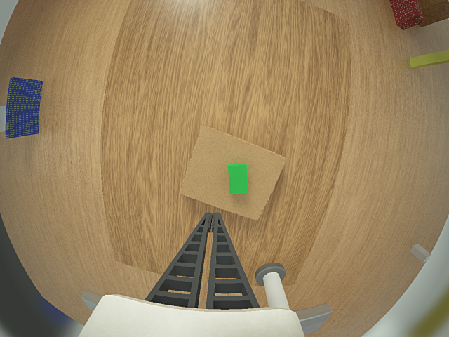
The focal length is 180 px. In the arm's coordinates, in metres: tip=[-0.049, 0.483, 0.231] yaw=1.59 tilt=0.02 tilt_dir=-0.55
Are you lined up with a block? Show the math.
Block: pixel (238, 178)
Where the gripper would land: (219, 169)
Gap right in the image: about 0.035 m
Gap up in the image: about -0.012 m
Image right, in the arm's axes = (cos(yaw), sin(yaw)) = (cos(1.59), sin(1.59)) = (-0.019, 1.000)
Image up, in the arm's axes = (-sin(yaw), cos(yaw)) = (-1.000, -0.019)
Move = gap right * image right + gap up * image up = 0.035 * (-0.019, 1.000) + (-0.012) * (-1.000, -0.019) = (0.011, 0.035) m
New position = tip + move = (-0.049, 0.483) + (0.011, 0.035) = (-0.038, 0.518) m
Distance to move = sqrt(0.011^2 + 0.035^2) = 0.037 m
Lined up (within 0.02 m)? 0.037 >= 0.02, so no
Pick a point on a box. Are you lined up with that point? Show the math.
Box: pixel (215, 173)
Where the gripper would land: (219, 169)
Gap right in the image: about -0.008 m
Gap up in the image: about -0.007 m
Image right, in the arm's axes = (cos(yaw), sin(yaw)) = (cos(1.59), sin(1.59)) = (-0.019, 1.000)
Image up, in the arm's axes = (-sin(yaw), cos(yaw)) = (-1.000, -0.019)
Move = gap right * image right + gap up * image up = -0.008 * (-0.019, 1.000) + (-0.007) * (-1.000, -0.019) = (0.007, -0.008) m
New position = tip + move = (-0.049, 0.483) + (0.007, -0.008) = (-0.042, 0.475) m
Distance to move = sqrt(0.007^2 + (-0.008)^2) = 0.011 m
Lined up (within 0.02 m)? 0.011 < 0.02, so yes
